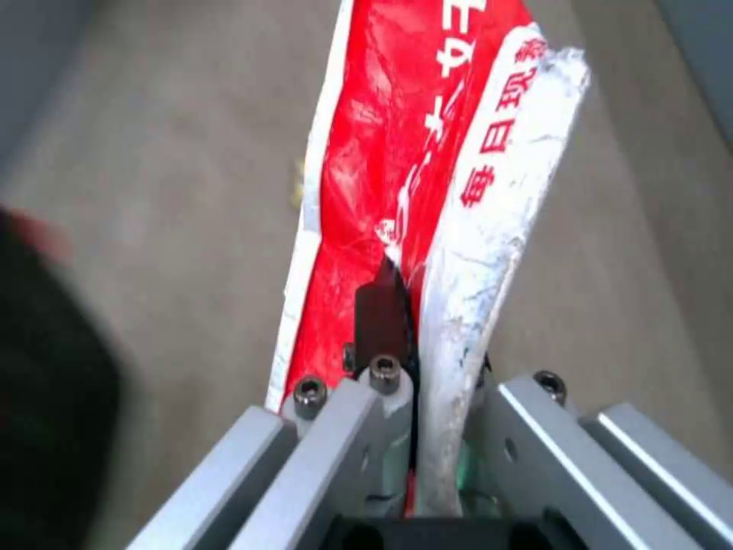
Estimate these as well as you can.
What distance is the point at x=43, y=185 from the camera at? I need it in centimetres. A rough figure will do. 70cm.
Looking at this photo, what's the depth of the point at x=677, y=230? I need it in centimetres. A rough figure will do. 45cm.
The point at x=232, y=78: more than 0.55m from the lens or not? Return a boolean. True
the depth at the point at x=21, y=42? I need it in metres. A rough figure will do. 0.76m.
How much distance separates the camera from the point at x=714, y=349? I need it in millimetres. 387mm.
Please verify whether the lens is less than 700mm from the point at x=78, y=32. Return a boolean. False
